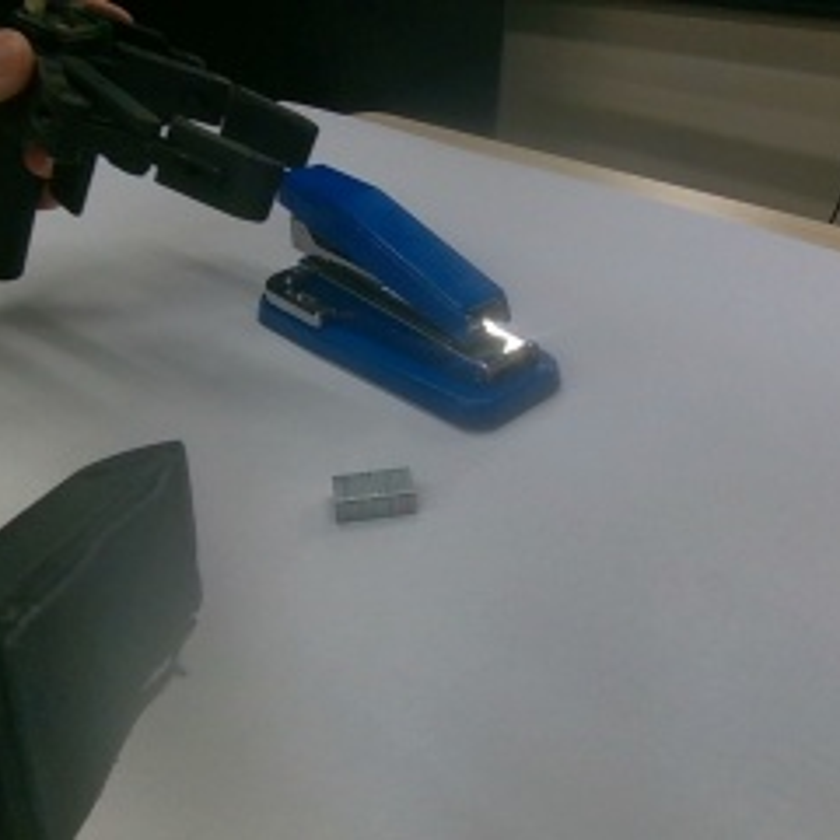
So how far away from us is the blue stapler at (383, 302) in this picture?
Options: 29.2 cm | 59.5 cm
29.2 cm
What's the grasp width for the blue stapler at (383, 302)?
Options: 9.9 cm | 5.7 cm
5.7 cm
